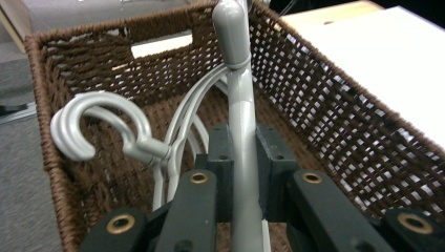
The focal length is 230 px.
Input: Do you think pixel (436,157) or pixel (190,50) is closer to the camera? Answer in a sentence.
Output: Pixel (436,157) is closer.
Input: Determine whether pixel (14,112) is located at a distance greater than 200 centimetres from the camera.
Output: No.
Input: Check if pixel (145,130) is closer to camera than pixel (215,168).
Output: No.
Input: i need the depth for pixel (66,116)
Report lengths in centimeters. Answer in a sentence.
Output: It's roughly 15.1 centimetres from the lens.
